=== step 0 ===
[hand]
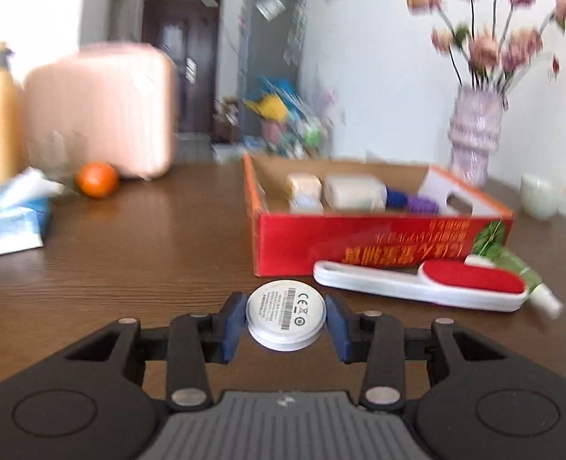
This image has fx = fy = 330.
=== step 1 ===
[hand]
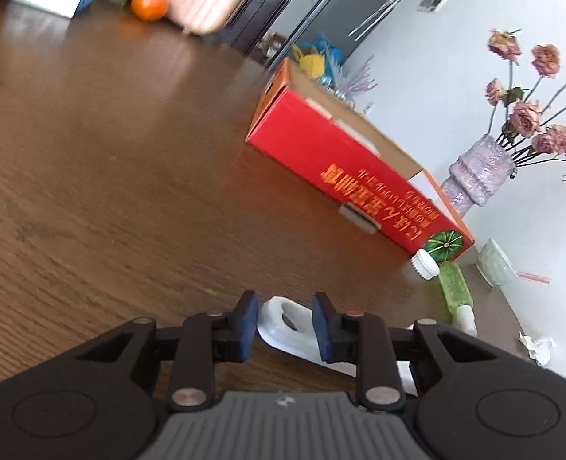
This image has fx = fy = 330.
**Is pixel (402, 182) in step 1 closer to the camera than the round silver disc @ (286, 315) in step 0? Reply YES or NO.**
NO

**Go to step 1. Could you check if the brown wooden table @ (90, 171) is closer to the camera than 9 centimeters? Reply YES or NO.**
NO

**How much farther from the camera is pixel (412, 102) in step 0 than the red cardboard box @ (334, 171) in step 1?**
94.5 centimeters

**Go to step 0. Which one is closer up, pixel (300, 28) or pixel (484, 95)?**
pixel (484, 95)

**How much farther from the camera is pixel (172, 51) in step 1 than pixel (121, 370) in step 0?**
32.7 centimeters

